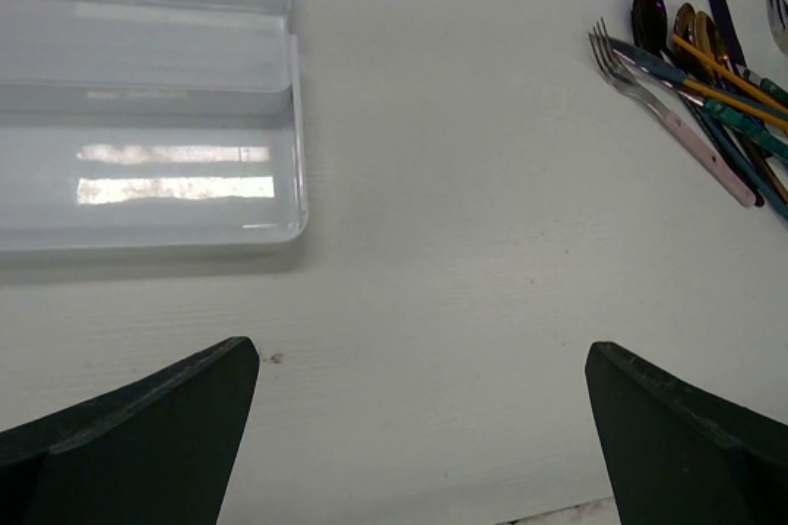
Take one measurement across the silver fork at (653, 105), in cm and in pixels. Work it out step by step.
True size ~ 19.2 cm
Edge pixels: (589, 32), (735, 200)
Apparent size = sqrt((735 - 589)**2 + (200 - 32)**2) = 223 px
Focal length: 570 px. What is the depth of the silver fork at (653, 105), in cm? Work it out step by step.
Distance = focal length * true size / apparent size = 570 * 19.2 / 223 = 49.1 cm
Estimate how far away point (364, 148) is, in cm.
40.3
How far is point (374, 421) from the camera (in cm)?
38.7
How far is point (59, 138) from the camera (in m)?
0.344
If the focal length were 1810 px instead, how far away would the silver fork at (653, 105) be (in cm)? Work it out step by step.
Distance = focal length * true size / apparent size = 1810 * 19.2 / 223 = 155.8 cm
